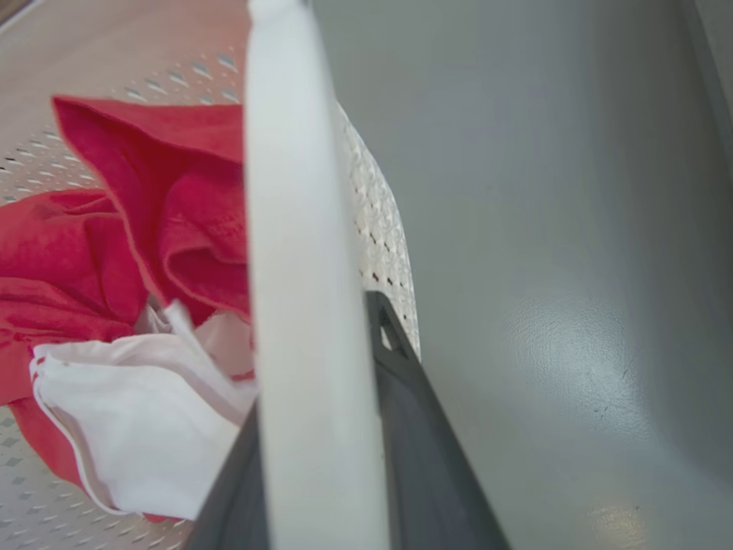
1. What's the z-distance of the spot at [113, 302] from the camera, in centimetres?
17.4
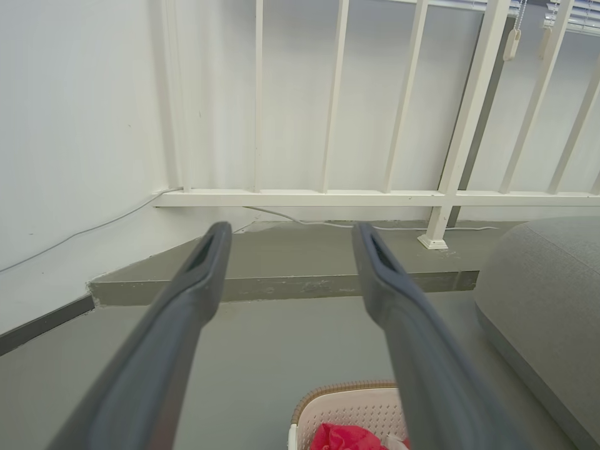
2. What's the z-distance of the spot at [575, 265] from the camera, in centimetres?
52.1
